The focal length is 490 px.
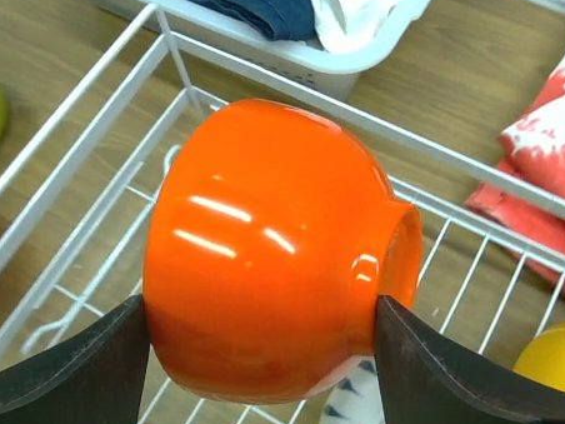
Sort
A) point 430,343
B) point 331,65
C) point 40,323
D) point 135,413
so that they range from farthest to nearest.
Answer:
point 40,323 > point 331,65 > point 135,413 > point 430,343

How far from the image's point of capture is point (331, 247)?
134 millimetres

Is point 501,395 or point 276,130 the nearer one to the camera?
point 501,395

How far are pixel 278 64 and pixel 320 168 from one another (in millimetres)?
207

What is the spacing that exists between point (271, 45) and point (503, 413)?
0.287 m

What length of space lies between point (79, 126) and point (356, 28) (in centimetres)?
25.3

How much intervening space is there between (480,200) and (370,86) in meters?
0.142

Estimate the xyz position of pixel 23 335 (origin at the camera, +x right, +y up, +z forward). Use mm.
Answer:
(-197, -94, 365)

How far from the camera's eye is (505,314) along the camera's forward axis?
343 millimetres

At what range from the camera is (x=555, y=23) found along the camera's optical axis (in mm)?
435

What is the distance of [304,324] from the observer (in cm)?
13.1

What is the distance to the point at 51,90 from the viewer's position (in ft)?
1.474

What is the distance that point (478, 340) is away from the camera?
0.338 m

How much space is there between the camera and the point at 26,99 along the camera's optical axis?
44.8 cm

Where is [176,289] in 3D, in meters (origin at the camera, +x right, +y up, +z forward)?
(-0.029, -0.021, 0.131)

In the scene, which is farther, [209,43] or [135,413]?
[209,43]

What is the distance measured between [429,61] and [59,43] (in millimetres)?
341

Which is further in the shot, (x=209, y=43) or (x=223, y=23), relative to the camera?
(x=209, y=43)

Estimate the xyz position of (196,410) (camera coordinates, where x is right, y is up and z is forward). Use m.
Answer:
(-0.060, -0.138, 0.333)

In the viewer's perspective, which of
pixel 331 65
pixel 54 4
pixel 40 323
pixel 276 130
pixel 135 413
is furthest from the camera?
pixel 54 4

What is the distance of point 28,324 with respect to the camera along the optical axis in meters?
0.368

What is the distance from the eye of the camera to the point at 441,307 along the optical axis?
34.9 centimetres

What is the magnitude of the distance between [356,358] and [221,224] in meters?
0.060
